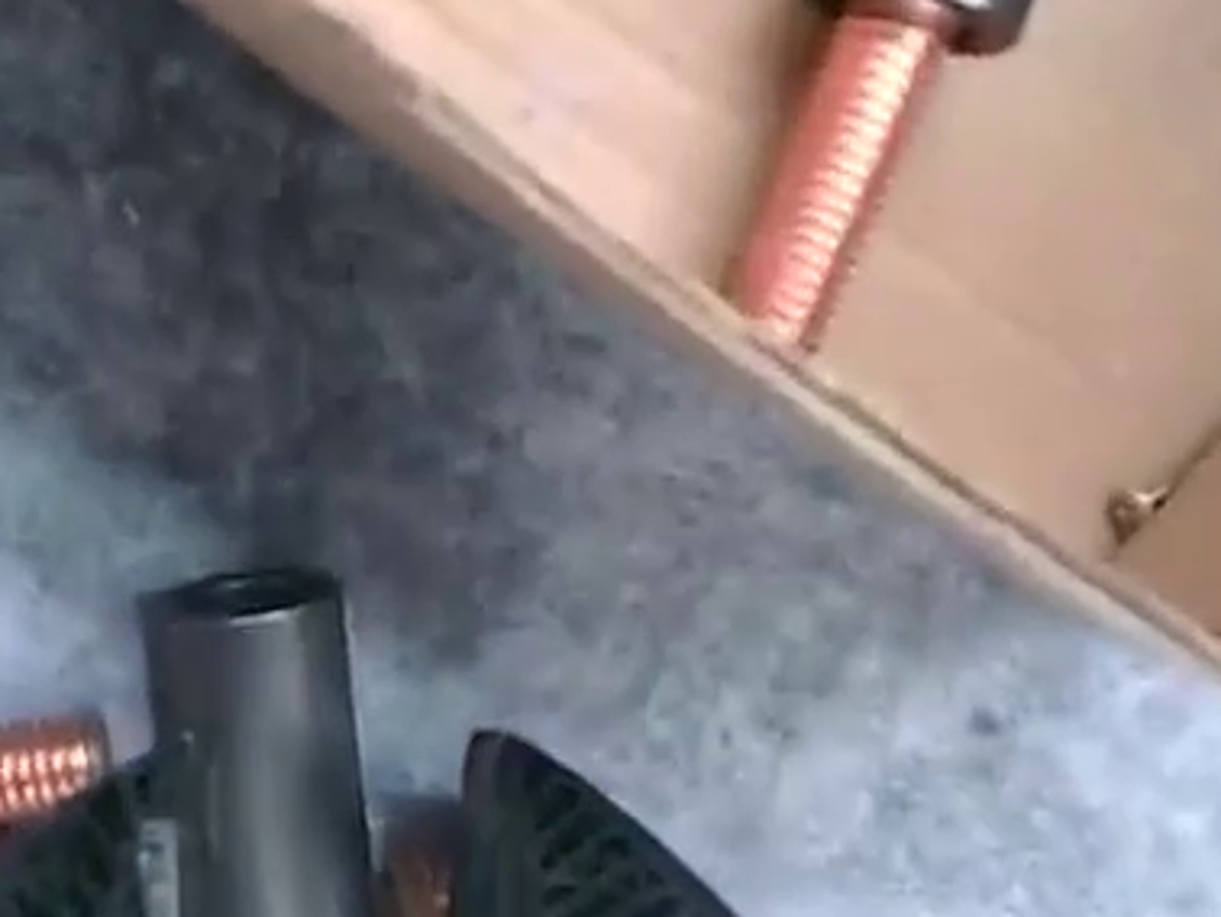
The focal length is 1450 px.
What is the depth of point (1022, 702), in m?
0.136
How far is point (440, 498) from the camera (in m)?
0.130
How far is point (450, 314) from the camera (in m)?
0.127
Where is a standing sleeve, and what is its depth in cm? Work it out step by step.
Pixel: (250, 702)
Opposite edges: (142, 796), (364, 773)
Span in the image = √((364 - 142)² + (796 - 773)²) = 223 px
True span ≈ 1.7 cm
Distance = focal length × true span / span in the image = 1450 × 1.7 / 223 = 11.1 cm
